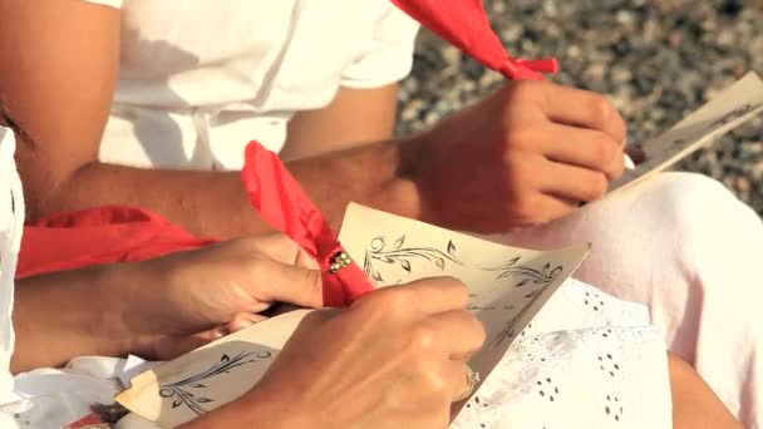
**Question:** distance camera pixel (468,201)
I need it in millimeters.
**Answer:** Roughly 1200 mm.

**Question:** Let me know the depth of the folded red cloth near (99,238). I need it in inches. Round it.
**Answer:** Its depth is about 45 in.

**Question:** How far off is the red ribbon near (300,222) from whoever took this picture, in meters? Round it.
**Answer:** Estimated at 0.98 m.

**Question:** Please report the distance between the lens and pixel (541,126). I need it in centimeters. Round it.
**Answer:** I'd say 116 cm.

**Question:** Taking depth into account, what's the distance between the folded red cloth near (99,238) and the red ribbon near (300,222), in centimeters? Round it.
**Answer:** That's roughly 20 cm.

